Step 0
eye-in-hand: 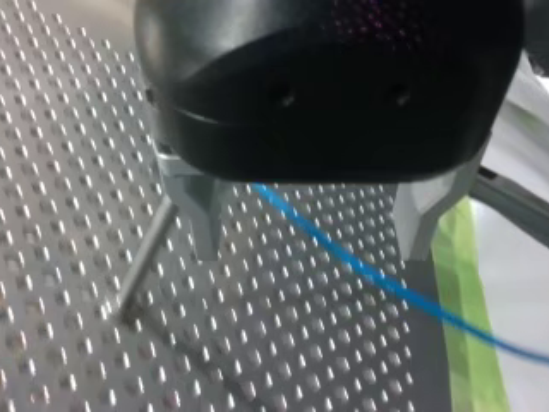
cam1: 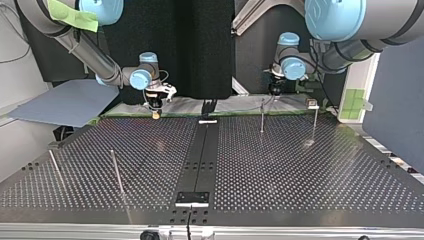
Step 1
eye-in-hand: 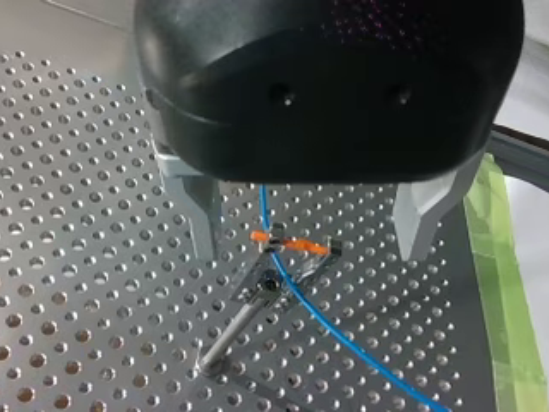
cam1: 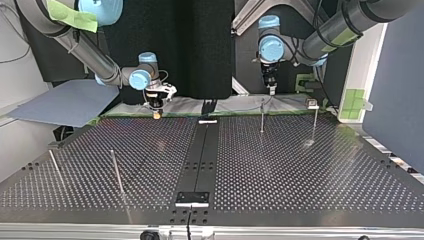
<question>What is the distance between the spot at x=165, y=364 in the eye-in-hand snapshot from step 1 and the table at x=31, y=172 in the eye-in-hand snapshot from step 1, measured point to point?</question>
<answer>approximately 164 millimetres</answer>
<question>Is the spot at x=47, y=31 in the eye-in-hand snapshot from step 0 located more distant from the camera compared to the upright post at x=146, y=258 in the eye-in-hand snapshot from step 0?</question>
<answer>yes</answer>
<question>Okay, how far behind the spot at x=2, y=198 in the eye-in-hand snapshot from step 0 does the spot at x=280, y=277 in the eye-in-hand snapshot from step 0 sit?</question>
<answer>approximately 59 millimetres</answer>
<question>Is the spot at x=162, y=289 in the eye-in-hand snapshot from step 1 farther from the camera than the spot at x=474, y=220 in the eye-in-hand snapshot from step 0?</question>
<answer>no</answer>
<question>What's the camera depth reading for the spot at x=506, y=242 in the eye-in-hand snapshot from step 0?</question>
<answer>approximately 510 millimetres</answer>
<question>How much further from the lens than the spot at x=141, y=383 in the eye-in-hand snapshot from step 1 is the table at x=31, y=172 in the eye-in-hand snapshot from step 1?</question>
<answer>approximately 48 millimetres</answer>
